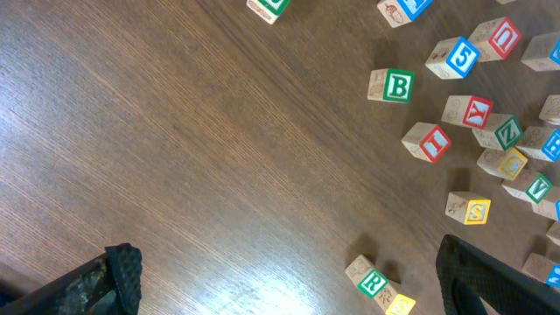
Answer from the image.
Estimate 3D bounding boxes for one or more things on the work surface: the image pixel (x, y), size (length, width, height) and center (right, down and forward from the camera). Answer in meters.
1. wooden letter block: [385, 85]; [0.033, 0.030, 0.031]; [0.111, -0.072, 0.290] m
2. wooden letter block: [455, 58]; [0.037, 0.036, 0.031]; [0.177, -0.102, 0.296] m
3. wooden letter block: [496, 38]; [0.038, 0.036, 0.031]; [0.222, -0.124, 0.301] m
4. wooden letter block: [426, 142]; [0.034, 0.033, 0.031]; [0.158, -0.017, 0.312] m
5. wooden letter block: [462, 111]; [0.032, 0.032, 0.031]; [0.206, -0.050, 0.314] m
6. wooden letter block: [363, 274]; [0.033, 0.031, 0.030]; [0.101, 0.140, 0.335] m
7. wooden letter block: [465, 207]; [0.034, 0.032, 0.030]; [0.228, 0.060, 0.344] m

